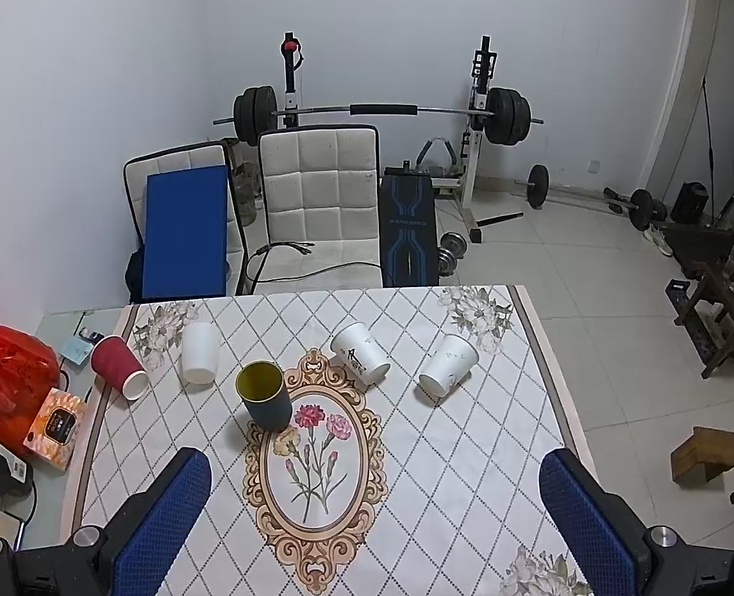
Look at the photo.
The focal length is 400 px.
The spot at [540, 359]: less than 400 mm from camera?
No

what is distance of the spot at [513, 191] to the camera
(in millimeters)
3237

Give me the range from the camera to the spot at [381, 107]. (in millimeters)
2291

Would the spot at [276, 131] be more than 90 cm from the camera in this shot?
Yes

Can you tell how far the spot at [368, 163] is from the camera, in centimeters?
154.4

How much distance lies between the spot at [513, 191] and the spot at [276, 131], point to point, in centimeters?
241.4

